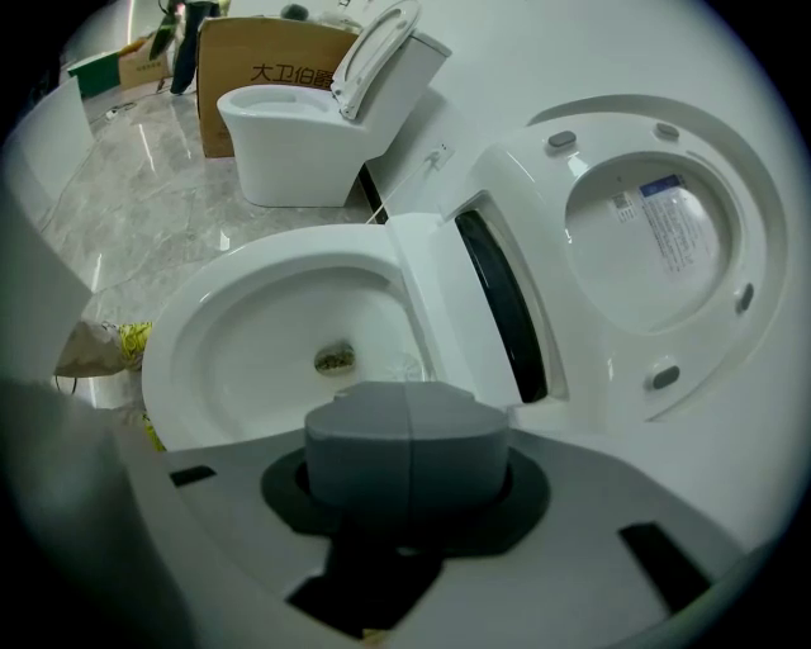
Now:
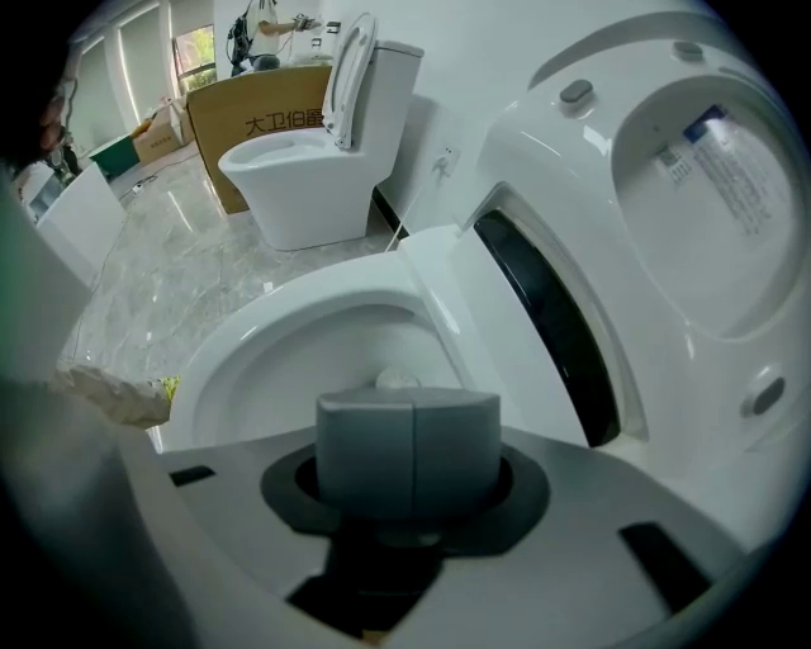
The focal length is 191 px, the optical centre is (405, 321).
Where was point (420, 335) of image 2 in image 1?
[388, 303]
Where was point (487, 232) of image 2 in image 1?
[465, 228]
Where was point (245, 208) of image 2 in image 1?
[227, 154]
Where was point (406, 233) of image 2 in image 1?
[385, 213]
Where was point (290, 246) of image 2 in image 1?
[267, 202]
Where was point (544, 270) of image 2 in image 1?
[501, 263]
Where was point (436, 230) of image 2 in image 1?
[421, 215]
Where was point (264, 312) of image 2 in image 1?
[259, 255]
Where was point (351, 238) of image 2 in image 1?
[329, 206]
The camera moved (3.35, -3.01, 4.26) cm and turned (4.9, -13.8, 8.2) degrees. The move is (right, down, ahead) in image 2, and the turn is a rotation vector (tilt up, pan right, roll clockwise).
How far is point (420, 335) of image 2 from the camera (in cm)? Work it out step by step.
Same point in image 1: (388, 303)
Lens distortion: small
With the camera's turn undone = (388, 303) rotated by (-4.9, 13.8, -8.2) degrees = (433, 319)
Shift in y = 319 − 335 = -16 px
Pixels from centre = 319 − 321 = -2 px
Depth = (focal length × move down − pixels from centre × move ahead) / shift = (191 × (-3.01) − (-2) × 4.26) / (-16) = (-574.91 − (-8.52)) / (-16) = -566.39 / (-16) = 35.4 cm
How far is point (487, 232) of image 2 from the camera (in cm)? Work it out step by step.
Same point in image 1: (465, 228)
Lens distortion: too large to triangulate
Depth by eye ≈ 20.0 cm
